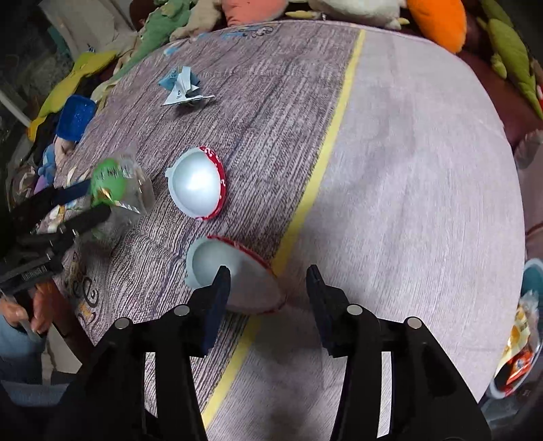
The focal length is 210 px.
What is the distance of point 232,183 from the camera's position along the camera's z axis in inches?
7.18

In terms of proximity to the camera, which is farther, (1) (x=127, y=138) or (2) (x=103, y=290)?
(1) (x=127, y=138)

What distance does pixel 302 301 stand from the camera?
13.4cm

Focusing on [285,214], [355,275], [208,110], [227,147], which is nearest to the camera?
[355,275]

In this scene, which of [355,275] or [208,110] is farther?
[208,110]

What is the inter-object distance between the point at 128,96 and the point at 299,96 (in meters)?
0.425

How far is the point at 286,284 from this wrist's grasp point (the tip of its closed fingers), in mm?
19

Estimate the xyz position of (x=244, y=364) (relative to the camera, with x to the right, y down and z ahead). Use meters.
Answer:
(-0.018, 0.108, 0.126)

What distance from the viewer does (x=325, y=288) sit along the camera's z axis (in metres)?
0.094

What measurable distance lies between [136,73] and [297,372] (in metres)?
0.712

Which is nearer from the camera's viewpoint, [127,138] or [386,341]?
[386,341]

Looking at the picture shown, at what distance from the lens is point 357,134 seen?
170 mm

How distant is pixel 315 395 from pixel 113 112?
1.958ft

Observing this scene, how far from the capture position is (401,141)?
155 millimetres

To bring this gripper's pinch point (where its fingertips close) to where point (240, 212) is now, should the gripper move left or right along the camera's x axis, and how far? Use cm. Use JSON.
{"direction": "left", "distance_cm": 2.4}

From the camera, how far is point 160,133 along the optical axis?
24.2cm

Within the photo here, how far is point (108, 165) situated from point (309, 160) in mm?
173

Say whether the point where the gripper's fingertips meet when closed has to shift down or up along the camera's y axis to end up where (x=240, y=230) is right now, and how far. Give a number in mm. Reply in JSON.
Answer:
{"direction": "up", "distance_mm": 27}

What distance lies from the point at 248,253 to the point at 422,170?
0.524 ft

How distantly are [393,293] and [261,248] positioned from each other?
0.103 meters

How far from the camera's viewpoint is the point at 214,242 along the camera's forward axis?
121 millimetres

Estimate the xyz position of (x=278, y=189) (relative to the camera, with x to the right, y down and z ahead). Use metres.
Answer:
(0.008, -0.024, 0.170)

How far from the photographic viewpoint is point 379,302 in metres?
0.121

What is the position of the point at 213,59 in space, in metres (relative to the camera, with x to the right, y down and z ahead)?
(-0.102, -0.297, 0.296)

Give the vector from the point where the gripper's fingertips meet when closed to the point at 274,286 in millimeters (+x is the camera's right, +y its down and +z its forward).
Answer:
(2, 1, -19)

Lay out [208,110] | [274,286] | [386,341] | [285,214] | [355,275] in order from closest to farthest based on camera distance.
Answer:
[386,341] < [274,286] < [355,275] < [285,214] < [208,110]

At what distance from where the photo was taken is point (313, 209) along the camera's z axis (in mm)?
157
